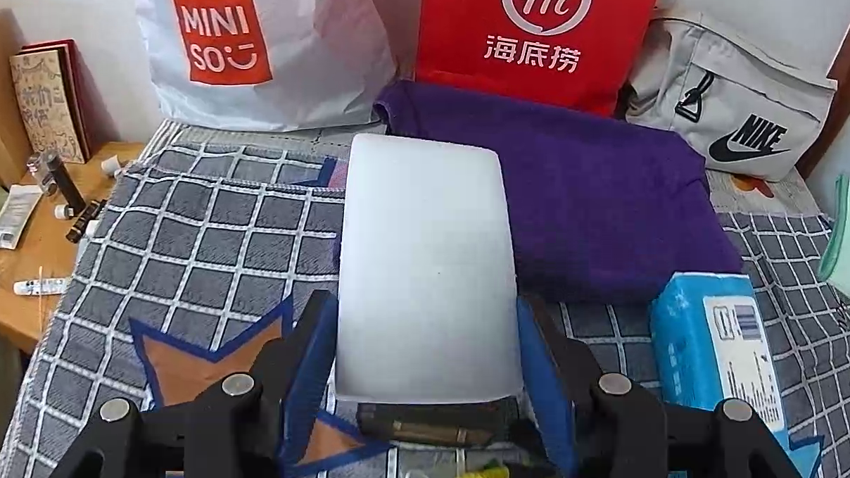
Moving the purple towel @ (580, 196) so it sits at the white foam block @ (426, 265): farther from the camera, or closer to the camera?

closer

Moving the white foam block @ (426, 265) horizontally to reach the blue tissue pack: right or left?

right

Is the white foam block @ (426, 265) too wide for the fingers, given they open to 0.8 inches?

Yep.

Would a person carrying the blue tissue pack over to the purple towel @ (580, 196) have to move it toward the right or the left side of the photo?

left

Toward the white foam block @ (426, 265): does the blue tissue pack go closer to the camera or farther from the camera?

closer

